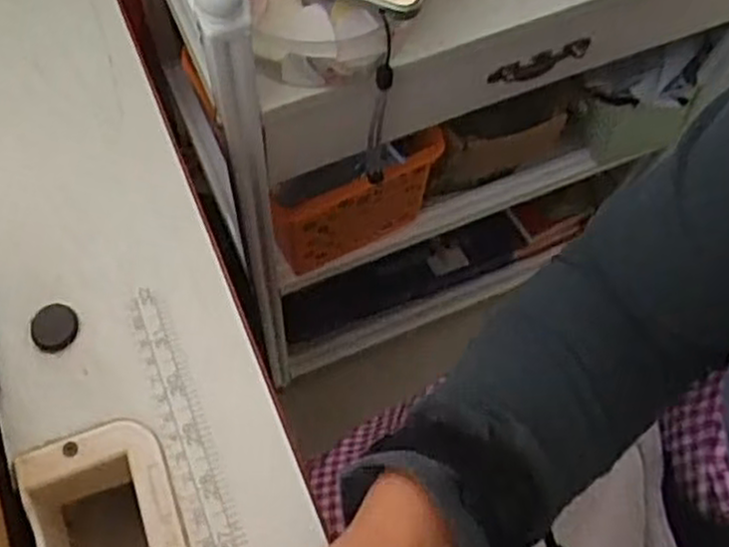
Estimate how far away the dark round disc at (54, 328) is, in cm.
39.9
